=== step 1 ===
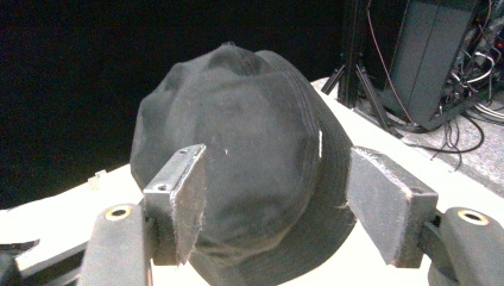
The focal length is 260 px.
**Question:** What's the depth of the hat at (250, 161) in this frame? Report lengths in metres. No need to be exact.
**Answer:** 0.18

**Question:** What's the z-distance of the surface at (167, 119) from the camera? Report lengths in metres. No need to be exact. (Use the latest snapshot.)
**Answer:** 0.19

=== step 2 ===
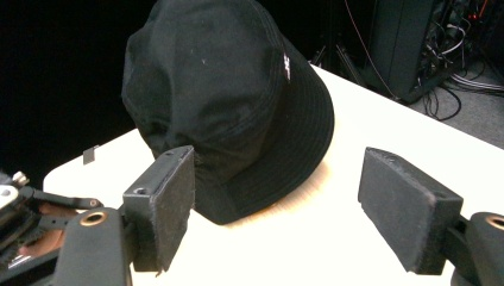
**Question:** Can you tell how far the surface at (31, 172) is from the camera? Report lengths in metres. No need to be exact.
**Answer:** 1.06

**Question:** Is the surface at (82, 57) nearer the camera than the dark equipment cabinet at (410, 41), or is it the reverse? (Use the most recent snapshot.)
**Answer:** surface at (82, 57)

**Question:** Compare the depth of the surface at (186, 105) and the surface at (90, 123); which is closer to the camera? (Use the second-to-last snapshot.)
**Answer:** surface at (186, 105)

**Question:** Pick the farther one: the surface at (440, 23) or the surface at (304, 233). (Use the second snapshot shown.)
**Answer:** surface at (440, 23)

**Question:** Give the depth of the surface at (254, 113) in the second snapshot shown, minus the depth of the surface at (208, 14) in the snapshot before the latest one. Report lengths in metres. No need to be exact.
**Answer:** -0.80

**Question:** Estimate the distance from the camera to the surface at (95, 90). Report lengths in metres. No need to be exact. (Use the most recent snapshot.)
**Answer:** 1.04

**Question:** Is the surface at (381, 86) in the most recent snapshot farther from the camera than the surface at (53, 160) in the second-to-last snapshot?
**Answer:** Yes.

